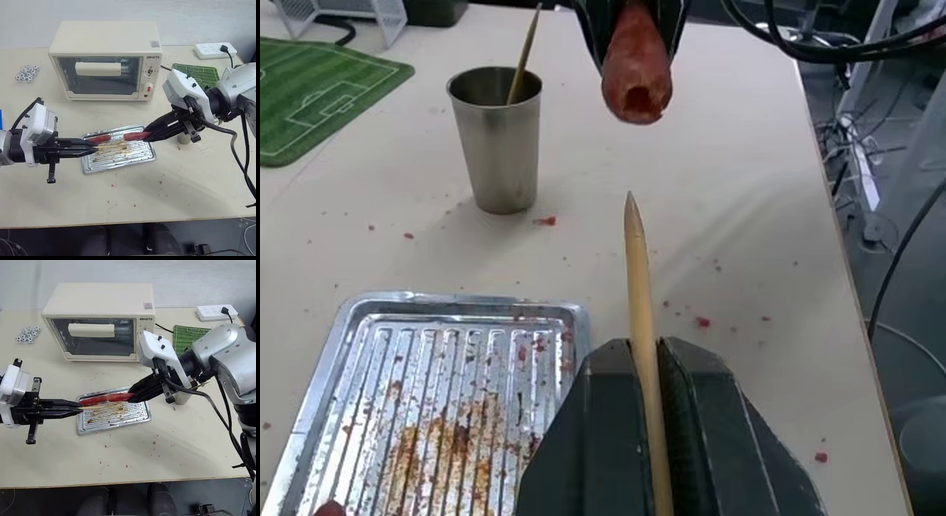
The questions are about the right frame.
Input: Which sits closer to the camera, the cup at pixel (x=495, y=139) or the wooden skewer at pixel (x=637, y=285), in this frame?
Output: the wooden skewer
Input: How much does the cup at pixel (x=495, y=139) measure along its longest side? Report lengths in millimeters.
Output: 96 mm
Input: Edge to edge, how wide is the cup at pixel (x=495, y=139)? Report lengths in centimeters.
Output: 4.9 cm
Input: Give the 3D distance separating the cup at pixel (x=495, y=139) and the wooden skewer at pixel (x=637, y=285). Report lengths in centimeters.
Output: 26.5 cm
